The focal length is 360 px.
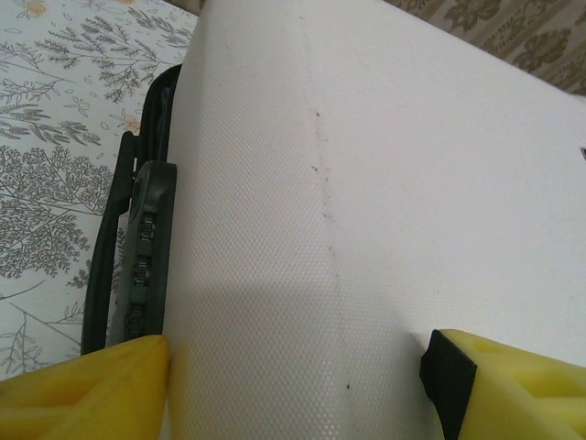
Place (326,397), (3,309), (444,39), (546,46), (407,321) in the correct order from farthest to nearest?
(546,46) > (3,309) > (444,39) > (407,321) > (326,397)

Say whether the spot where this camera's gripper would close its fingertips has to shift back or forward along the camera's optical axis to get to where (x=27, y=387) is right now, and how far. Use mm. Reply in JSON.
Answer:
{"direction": "back", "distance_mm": 28}

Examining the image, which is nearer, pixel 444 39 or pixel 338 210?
pixel 338 210

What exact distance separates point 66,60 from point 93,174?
11.8cm

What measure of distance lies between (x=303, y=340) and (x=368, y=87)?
0.098m

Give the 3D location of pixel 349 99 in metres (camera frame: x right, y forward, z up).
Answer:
(0.019, 0.129, 0.044)

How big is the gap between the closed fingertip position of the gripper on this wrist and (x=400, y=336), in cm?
2.8

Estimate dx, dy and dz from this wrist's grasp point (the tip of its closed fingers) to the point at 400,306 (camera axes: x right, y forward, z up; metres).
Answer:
(0.029, 0.010, 0.009)

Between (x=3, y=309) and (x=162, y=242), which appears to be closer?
(x=162, y=242)

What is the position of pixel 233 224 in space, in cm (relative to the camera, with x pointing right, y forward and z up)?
(-1.7, 9.5, -0.1)

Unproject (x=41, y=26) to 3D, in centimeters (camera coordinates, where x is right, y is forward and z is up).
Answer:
(-23.0, 31.9, 17.5)

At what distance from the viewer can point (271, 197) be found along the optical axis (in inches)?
3.91

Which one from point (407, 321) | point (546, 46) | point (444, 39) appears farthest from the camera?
point (546, 46)

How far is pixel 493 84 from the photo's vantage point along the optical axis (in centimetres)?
18.7

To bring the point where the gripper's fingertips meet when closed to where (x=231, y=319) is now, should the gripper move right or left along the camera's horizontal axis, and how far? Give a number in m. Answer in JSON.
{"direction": "left", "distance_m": 0.018}

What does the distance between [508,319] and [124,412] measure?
11.8 cm

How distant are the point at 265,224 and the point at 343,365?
0.041 metres

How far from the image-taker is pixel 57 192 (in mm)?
266

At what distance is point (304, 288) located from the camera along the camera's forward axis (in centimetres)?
9.2

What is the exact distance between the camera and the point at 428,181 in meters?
0.131

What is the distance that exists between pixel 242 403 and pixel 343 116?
0.306 feet

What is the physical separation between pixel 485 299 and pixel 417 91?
88 mm

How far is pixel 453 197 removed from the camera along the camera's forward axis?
13.4 centimetres

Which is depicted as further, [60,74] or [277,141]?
[60,74]

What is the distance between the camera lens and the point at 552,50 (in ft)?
1.649

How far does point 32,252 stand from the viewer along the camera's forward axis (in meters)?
0.242

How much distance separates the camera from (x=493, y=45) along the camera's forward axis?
49.4cm
